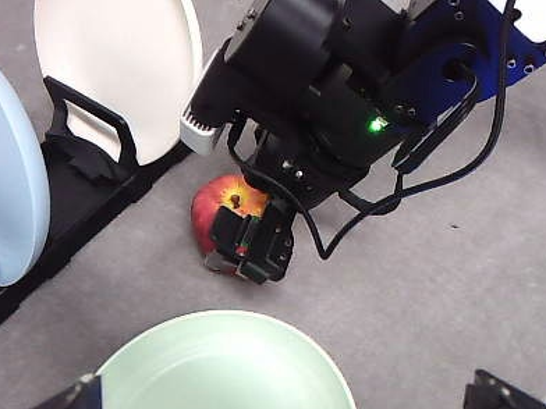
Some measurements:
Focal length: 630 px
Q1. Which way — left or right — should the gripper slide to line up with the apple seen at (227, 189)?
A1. left

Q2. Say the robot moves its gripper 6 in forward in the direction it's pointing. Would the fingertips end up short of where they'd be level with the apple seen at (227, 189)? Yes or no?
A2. yes

